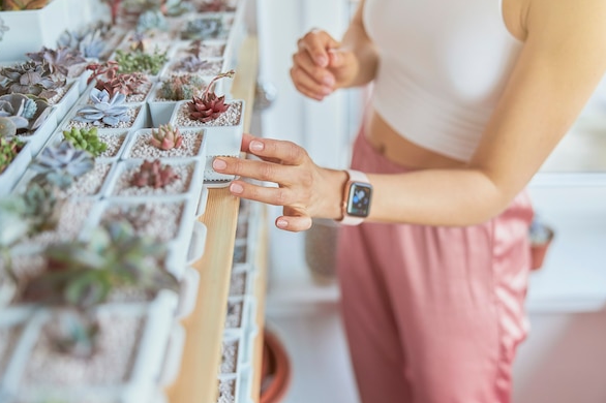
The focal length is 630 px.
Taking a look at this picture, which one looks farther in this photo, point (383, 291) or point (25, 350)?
point (383, 291)

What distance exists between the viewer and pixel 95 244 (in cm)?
40

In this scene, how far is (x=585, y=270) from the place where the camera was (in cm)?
131

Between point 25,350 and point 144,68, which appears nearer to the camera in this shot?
point 25,350

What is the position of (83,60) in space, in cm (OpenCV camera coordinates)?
(-24, -16, 70)

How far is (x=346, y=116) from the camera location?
1370mm

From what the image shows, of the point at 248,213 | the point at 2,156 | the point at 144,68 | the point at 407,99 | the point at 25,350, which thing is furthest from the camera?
the point at 248,213

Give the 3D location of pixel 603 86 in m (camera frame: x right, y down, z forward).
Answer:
(0.65, -0.25, 1.36)

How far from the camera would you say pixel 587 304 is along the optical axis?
1.24m

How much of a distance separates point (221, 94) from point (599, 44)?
0.40 meters

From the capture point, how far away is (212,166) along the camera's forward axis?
57cm

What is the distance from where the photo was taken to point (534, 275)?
1312mm

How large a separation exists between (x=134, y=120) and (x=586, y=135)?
3.76 feet

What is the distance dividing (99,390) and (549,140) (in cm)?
55

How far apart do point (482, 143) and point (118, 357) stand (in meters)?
0.50

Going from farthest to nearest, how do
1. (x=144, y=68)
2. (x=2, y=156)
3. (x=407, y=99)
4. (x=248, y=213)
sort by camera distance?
(x=248, y=213) → (x=407, y=99) → (x=144, y=68) → (x=2, y=156)

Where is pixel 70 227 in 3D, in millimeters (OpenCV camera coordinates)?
(-162, 18, 440)

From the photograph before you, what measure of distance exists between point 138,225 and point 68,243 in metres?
0.06

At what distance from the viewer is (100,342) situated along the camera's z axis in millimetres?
366

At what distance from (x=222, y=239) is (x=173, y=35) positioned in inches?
16.9

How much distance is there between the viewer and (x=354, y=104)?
1385 millimetres

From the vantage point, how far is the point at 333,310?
1347 mm

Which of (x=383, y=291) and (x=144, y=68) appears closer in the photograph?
(x=144, y=68)
